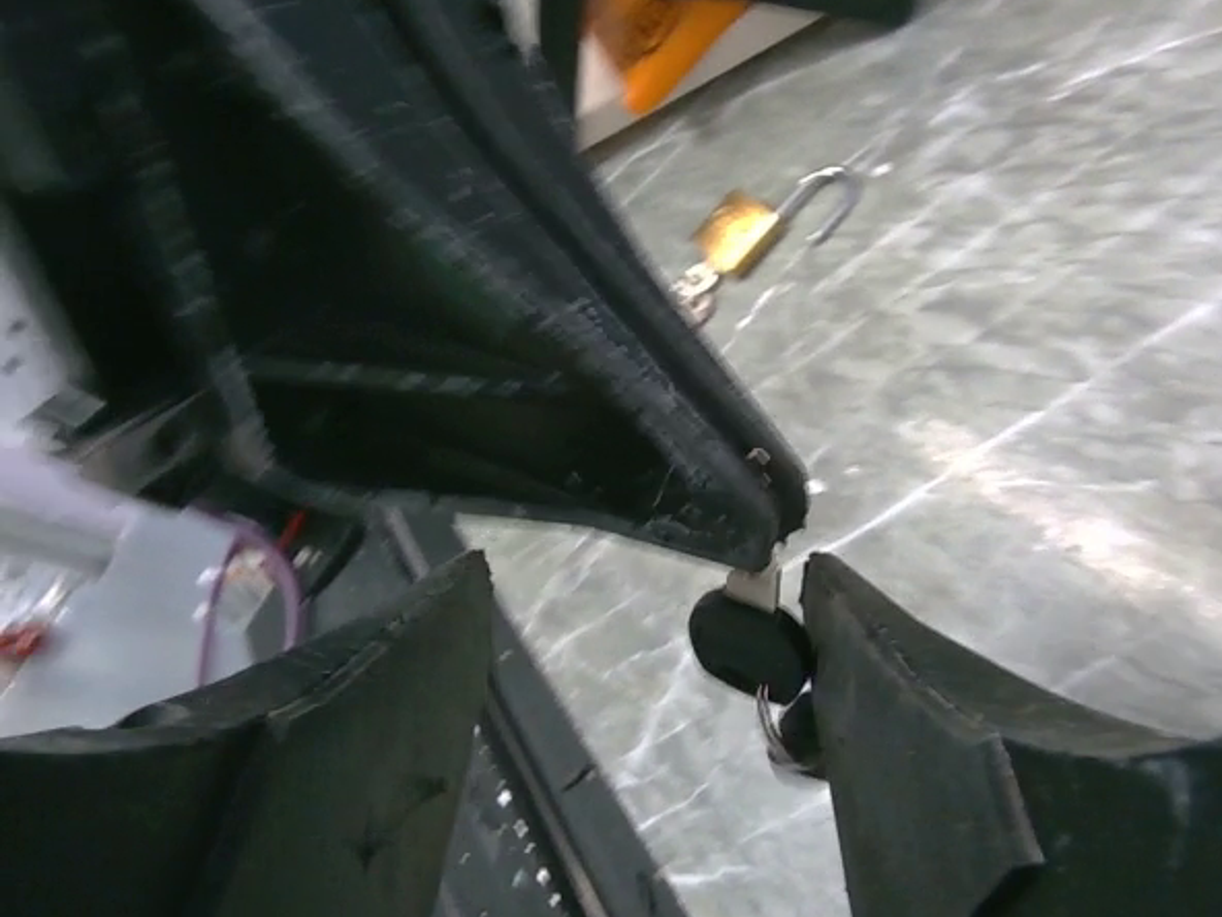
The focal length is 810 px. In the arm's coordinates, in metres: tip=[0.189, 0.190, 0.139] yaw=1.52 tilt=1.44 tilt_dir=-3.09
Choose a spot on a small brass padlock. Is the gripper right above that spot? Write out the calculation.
Small brass padlock: at (735, 236)
Where the gripper would land: (647, 569)
Gap right in the picture ~ -0.056 m, ignoring height (the point only appears right of the landing spot because of the viewpoint)
Gap up in the picture ~ 0.218 m
Picture right, in the arm's axes = (cos(yaw), sin(yaw)) = (cos(1.52), sin(1.52)) = (0.051, 0.999)
Picture up, in the arm's axes = (-sin(yaw), cos(yaw)) = (-0.999, 0.051)
Move = gap right * picture right + gap up * picture up = -0.056 * (0.051, 0.999) + 0.218 * (-0.999, 0.051) = (-0.221, -0.045) m
Target = tip + move = (0.189, 0.190) + (-0.221, -0.045) = (-0.032, 0.145) m
Length of the move = sqrt((-0.221)**2 + (-0.045)**2) = 0.226 m
Lined up (within 0.02 m)? 0.226 >= 0.02, so no
